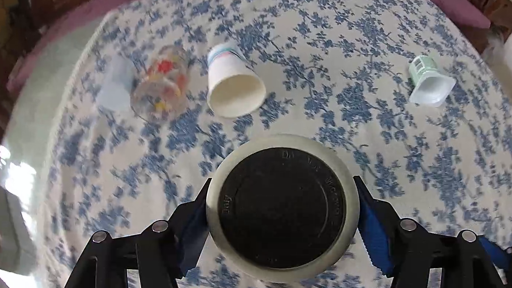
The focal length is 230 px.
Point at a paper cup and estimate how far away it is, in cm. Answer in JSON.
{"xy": [232, 84], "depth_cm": 25.4}
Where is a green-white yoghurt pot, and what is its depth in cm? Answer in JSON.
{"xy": [430, 81], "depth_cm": 27.9}
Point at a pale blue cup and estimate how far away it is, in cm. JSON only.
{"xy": [116, 84], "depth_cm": 26.8}
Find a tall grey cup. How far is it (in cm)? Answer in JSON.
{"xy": [283, 207], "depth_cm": 8.9}
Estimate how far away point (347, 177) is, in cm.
9.4
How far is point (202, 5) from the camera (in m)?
0.442
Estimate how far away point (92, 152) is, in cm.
25.3
